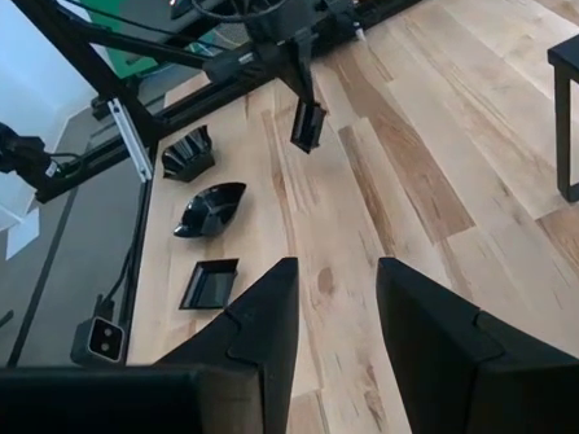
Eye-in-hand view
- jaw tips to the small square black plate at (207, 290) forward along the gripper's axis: 31.2 cm
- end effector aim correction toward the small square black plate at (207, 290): 12.0 cm left; 20.6 cm down
